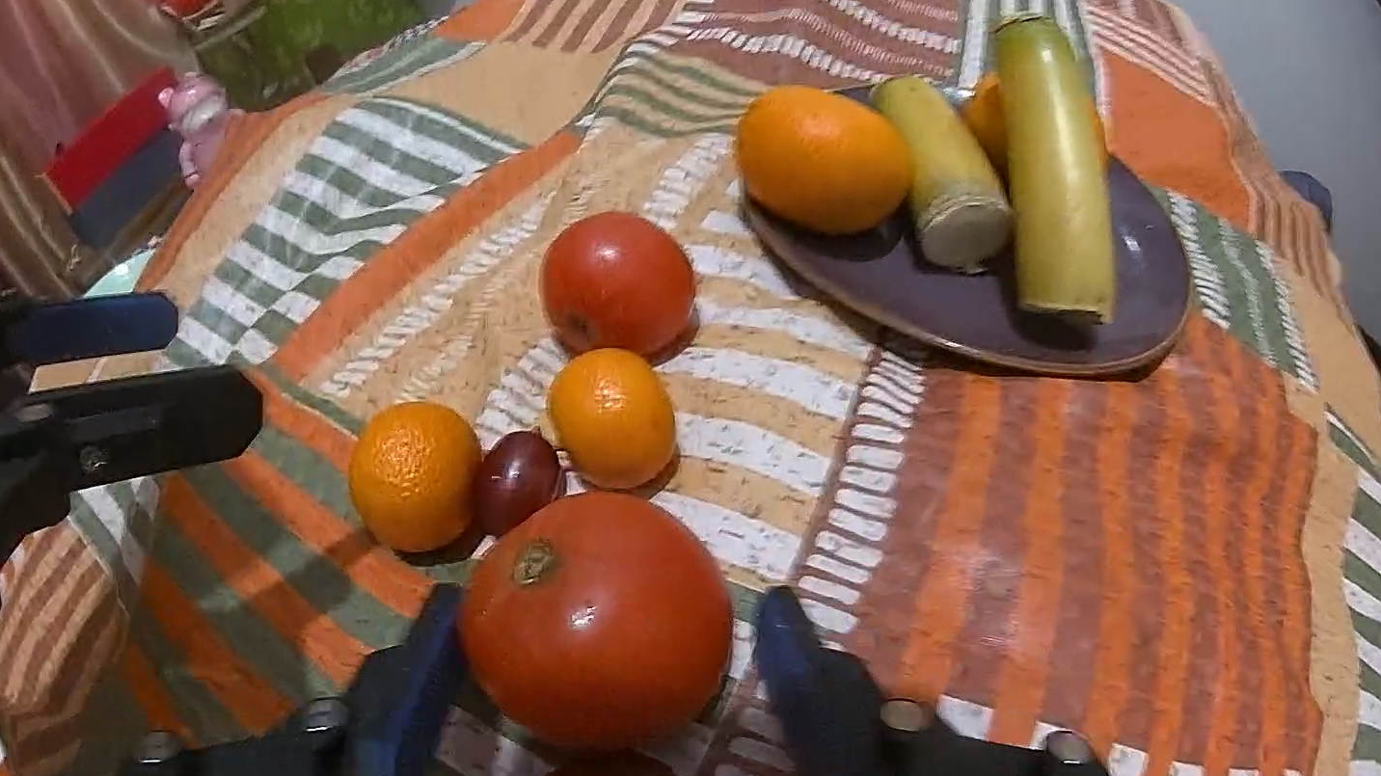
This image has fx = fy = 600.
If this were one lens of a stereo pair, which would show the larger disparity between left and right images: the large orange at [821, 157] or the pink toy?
the large orange
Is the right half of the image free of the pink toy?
yes
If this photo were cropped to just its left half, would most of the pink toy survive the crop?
yes
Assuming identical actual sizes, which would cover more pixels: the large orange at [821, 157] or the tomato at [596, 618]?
the tomato
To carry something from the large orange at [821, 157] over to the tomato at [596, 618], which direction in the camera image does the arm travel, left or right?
left
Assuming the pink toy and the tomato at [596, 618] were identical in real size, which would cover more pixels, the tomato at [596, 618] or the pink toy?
the tomato
